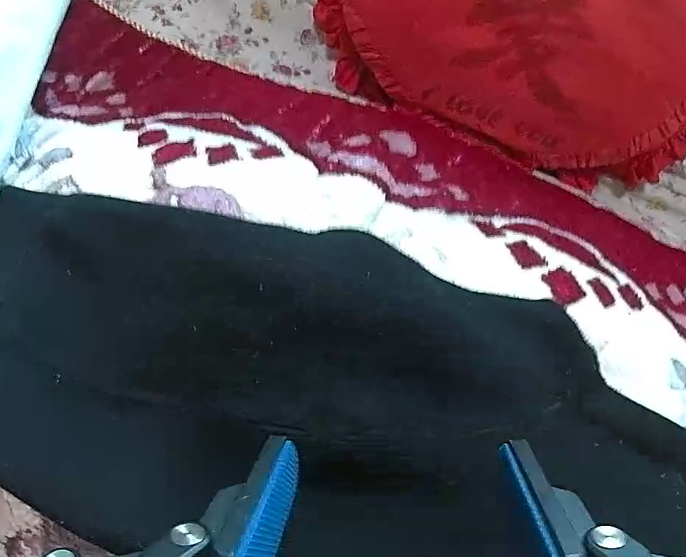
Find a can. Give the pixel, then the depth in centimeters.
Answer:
Not in view.
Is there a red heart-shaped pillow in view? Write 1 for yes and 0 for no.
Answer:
1
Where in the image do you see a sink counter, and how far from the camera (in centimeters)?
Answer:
No sink counter visible.
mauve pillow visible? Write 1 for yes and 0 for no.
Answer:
0
